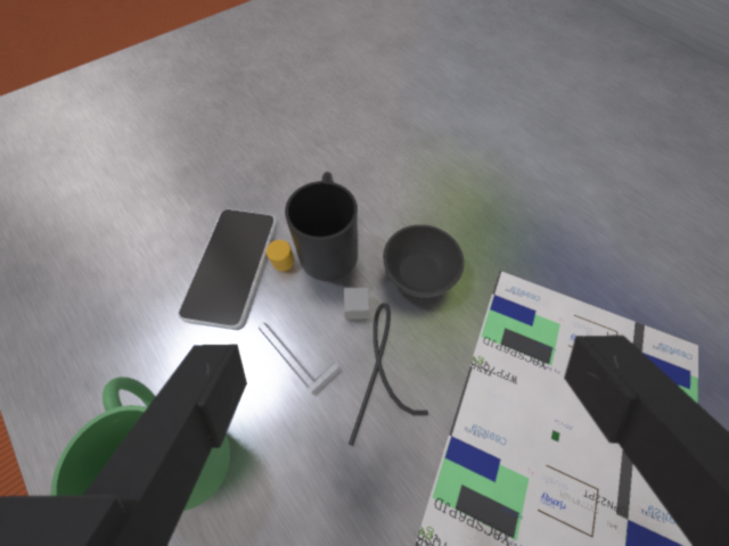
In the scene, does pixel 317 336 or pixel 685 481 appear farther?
pixel 317 336

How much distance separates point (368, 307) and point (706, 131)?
569mm

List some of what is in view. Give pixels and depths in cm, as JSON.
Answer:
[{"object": "cylinder", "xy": [280, 255], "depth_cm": 37.0}, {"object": "hex key", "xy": [296, 364], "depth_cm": 33.6}, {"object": "bowl", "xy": [423, 261], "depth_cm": 39.4}, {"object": "mug", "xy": [324, 218], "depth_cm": 39.0}, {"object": "phone", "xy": [228, 270], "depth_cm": 38.1}, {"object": "block", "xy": [357, 303], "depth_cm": 34.7}]

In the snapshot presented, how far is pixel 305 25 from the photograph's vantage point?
608 millimetres

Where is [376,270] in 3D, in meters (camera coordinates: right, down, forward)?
(0.014, -0.003, 0.393)

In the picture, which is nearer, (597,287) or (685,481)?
(685,481)

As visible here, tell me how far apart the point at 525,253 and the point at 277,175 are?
324mm

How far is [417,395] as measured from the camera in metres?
0.333

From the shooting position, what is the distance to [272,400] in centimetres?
32.9

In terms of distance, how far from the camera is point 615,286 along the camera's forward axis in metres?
0.387

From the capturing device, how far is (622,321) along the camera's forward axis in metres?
0.368

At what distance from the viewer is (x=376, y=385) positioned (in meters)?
0.336

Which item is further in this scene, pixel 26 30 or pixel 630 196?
pixel 26 30

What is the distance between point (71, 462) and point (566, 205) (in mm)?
536

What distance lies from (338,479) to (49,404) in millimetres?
281

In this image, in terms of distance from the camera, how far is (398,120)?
0.504 metres

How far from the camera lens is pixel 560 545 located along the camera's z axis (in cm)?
28.1

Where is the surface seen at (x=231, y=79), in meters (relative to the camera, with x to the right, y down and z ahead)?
(-0.208, -0.304, 0.541)
